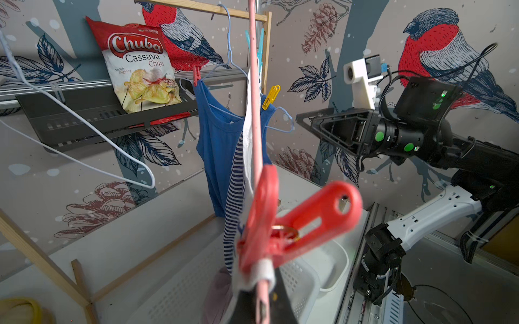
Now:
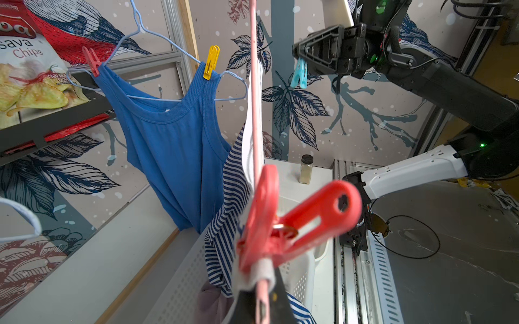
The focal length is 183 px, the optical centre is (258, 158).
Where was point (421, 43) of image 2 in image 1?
[505, 110]
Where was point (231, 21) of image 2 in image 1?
[302, 51]
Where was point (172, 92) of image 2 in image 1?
[238, 100]
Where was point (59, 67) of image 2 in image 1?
[169, 74]
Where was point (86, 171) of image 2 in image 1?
[163, 147]
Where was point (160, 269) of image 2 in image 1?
[193, 241]
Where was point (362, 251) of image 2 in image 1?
[374, 305]
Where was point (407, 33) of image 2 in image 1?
[489, 96]
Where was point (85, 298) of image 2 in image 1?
[140, 241]
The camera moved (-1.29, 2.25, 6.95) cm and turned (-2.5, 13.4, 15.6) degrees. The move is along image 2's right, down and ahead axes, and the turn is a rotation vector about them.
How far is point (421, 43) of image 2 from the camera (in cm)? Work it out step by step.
Match in image 1: (505, 110)
Lens distortion: small, but non-square pixels can throw off triangulation
Depth by eye ≈ 56.0 cm
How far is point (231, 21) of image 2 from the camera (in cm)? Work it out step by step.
Match in image 1: (302, 51)
Lens distortion: small, but non-square pixels can throw off triangulation
Depth by eye ≈ 69.1 cm
